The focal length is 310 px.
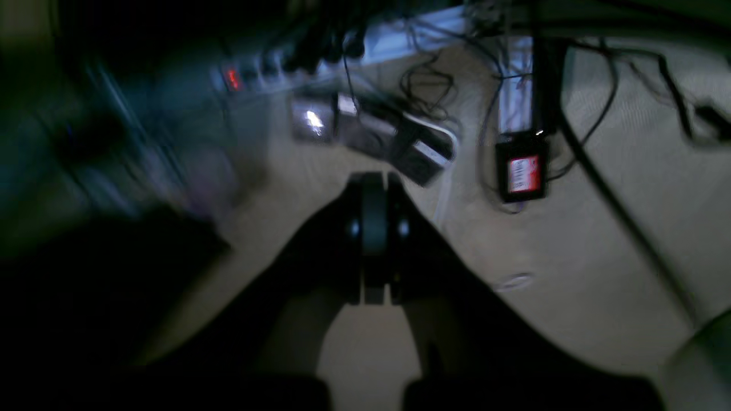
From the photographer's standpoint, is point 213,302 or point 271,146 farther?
point 213,302

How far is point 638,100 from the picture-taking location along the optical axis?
65.0 cm

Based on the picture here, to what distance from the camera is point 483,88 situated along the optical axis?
2.234ft

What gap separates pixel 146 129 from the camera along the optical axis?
2.179 ft

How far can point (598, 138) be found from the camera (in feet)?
2.29

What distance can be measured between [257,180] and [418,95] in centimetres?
44.2

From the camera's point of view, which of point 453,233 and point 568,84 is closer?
point 568,84

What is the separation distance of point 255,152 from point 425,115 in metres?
0.41

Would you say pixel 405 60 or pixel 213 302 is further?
pixel 213 302

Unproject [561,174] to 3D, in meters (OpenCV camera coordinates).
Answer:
(0.461, -0.082, 0.751)

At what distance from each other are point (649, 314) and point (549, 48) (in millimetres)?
854

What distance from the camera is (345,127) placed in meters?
0.71

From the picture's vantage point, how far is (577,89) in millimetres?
657

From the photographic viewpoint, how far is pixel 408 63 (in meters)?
0.68

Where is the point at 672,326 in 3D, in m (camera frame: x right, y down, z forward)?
(0.910, 0.356, 0.922)

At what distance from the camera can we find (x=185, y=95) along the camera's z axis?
0.64 m

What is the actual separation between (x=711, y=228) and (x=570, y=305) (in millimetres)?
391

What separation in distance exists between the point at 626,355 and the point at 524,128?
90.1cm

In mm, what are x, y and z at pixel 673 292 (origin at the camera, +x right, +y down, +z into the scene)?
(856, 238, 864)

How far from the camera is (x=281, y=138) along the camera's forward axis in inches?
28.71

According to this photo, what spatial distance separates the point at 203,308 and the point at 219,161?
0.53 m
